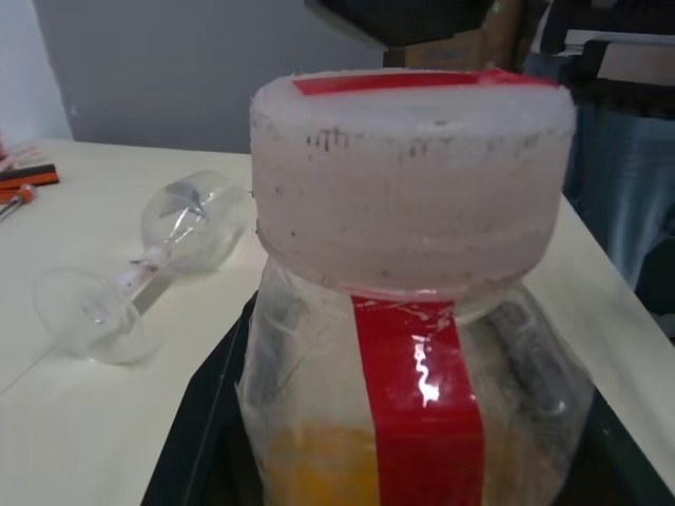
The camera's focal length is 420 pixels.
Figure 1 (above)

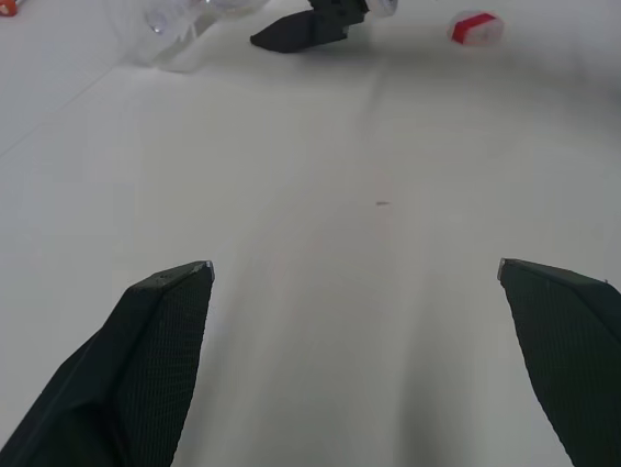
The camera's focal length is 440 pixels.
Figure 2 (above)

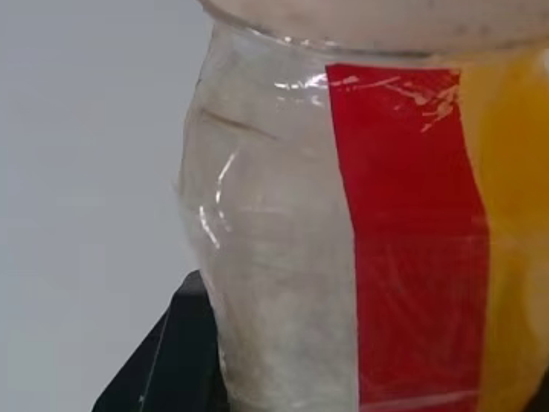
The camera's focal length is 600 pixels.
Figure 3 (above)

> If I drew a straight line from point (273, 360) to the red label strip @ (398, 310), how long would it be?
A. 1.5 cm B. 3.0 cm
A
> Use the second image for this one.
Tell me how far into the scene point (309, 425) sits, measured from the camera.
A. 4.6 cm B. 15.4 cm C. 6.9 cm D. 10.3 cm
B
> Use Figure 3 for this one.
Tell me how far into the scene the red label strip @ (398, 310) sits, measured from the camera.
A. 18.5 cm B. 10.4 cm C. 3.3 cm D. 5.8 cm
D
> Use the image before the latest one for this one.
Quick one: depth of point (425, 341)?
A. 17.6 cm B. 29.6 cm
A
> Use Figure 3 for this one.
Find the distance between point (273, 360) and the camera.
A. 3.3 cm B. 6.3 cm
B
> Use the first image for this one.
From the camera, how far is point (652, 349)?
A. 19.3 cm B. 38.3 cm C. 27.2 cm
C
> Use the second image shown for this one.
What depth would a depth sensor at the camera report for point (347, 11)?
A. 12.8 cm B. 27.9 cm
B
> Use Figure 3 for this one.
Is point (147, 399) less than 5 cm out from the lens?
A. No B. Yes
A
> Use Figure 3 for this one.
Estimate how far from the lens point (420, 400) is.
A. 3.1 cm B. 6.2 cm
B
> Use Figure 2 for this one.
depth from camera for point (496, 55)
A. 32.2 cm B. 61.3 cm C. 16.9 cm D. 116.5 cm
A
